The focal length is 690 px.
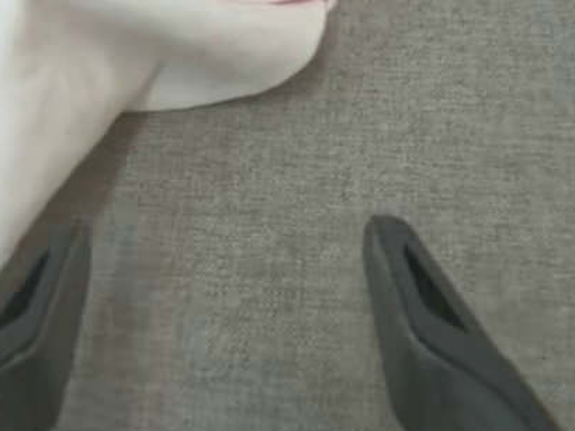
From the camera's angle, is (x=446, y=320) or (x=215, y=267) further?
(x=215, y=267)

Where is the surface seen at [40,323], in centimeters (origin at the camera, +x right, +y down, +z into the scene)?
(-3.0, 1.3, 8.4)

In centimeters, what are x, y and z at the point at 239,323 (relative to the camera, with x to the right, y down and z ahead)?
(-0.8, 1.8, 11.8)

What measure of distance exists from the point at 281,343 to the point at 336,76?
6.2cm

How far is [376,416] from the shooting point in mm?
109

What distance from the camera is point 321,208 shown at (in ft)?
0.424

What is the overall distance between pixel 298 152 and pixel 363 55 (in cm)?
3.1

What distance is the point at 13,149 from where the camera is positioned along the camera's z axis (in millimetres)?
112

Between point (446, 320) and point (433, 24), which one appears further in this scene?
point (433, 24)

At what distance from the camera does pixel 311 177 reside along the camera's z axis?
134mm

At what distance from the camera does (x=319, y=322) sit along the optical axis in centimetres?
11.7

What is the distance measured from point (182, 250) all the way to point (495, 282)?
0.055m

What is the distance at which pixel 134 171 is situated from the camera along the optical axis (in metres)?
0.137

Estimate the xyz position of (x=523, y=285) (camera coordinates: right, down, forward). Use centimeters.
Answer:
(3.9, 1.2, 11.9)

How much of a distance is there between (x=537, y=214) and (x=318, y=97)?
49mm

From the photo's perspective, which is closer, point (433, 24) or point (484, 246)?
point (484, 246)

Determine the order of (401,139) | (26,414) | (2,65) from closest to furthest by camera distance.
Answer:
(26,414) → (2,65) → (401,139)

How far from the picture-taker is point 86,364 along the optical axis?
115 mm

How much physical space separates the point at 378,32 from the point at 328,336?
0.075 m

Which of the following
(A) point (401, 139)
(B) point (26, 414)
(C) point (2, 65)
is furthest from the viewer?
(A) point (401, 139)

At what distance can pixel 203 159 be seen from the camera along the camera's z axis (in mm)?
137

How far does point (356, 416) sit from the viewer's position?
4.28 inches
